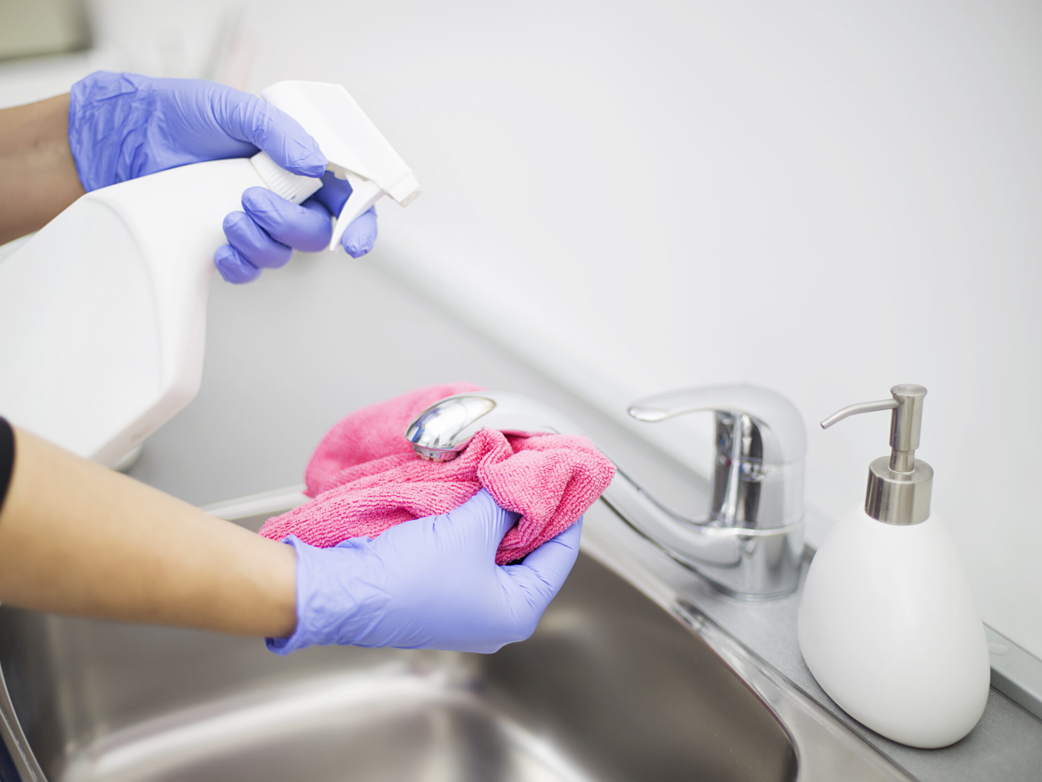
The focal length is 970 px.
I need to know: is the purple nitrile glove near (428, 585) nearer the camera than the point at (758, 88) is? Reply YES or NO. Answer: YES.
With the pink microfiber cloth near (419, 489) as zero, what's the depth of the point at (645, 145) (meters)? No need to be exact. Answer: 0.20 meters.
Taking 0.3 meters as the threshold, is the white spray bottle near (132, 287) beyond it from the camera? Reply YES or NO. Answer: YES.
